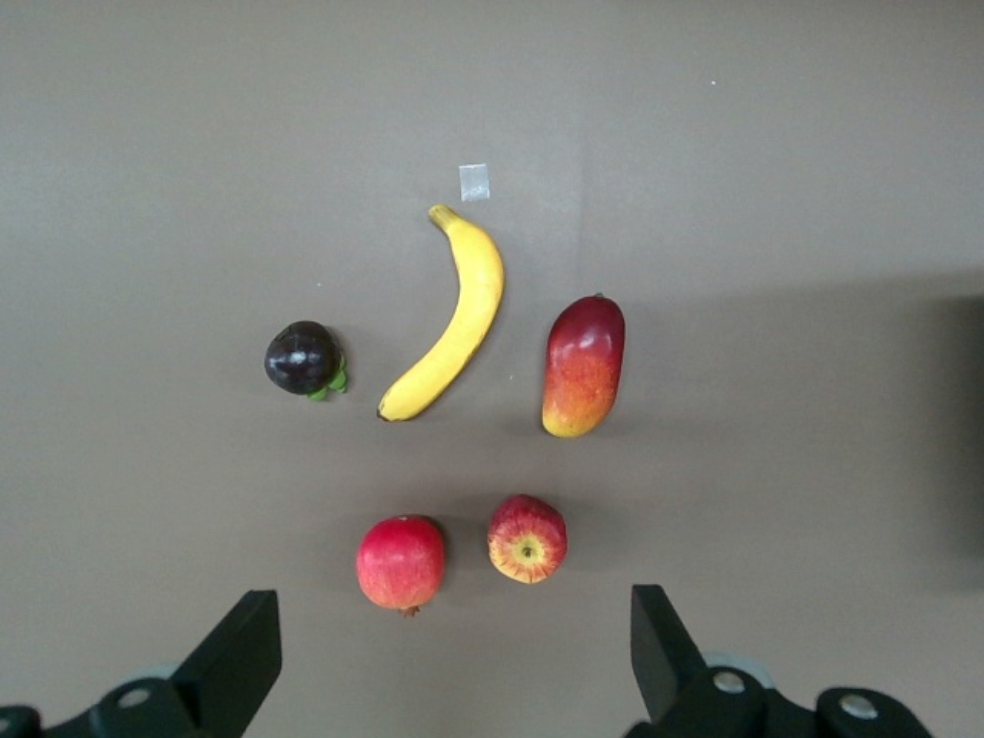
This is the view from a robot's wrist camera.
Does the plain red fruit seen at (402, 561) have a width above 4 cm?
Yep.
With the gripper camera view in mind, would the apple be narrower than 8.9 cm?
Yep.
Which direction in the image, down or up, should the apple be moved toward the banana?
up
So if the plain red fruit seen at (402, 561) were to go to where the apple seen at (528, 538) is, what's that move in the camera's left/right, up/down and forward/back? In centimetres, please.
right by 10.5, then up by 2.1, then back by 0.5
